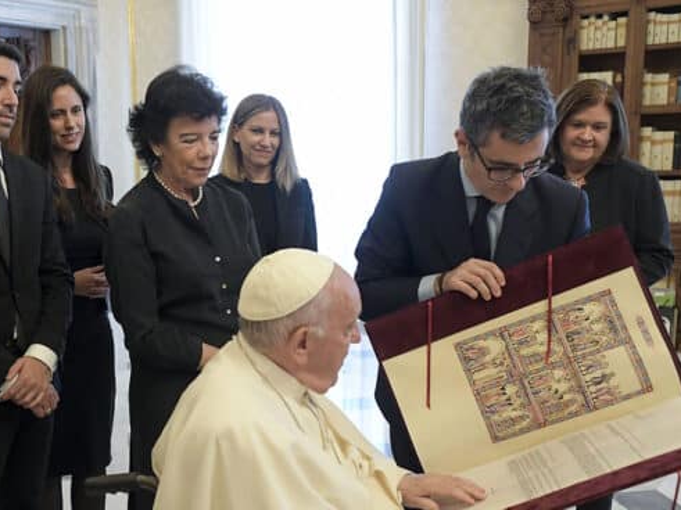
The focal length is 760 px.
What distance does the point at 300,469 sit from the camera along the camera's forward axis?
1.24 meters

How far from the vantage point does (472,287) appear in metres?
1.44

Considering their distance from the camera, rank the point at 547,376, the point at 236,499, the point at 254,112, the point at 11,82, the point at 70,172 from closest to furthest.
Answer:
the point at 236,499 → the point at 547,376 → the point at 11,82 → the point at 70,172 → the point at 254,112

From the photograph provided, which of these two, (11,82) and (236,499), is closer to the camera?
(236,499)

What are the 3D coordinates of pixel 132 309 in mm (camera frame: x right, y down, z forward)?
(-505, 133, 1841)

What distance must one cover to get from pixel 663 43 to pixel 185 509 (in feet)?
16.6

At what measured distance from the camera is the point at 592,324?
1424mm

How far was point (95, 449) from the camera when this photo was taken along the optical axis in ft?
8.10

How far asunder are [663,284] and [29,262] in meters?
4.61

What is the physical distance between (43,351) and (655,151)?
15.2ft

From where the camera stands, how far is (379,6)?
20.1 feet

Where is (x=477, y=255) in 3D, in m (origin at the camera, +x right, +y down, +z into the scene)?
(0.31, 0.00, 1.70)

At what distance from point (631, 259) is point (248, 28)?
5.59m

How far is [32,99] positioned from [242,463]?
5.80 ft

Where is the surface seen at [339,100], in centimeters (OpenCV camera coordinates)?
(-1, -128, 632)

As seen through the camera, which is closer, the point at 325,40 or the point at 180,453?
the point at 180,453

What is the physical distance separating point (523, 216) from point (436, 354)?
0.41 m

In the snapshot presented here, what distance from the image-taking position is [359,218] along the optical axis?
645 centimetres

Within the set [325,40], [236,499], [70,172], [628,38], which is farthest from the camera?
[325,40]

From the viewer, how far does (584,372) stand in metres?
1.42

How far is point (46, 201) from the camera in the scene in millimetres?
2174

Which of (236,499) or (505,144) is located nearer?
(236,499)

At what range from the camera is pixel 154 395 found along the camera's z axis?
1.93m
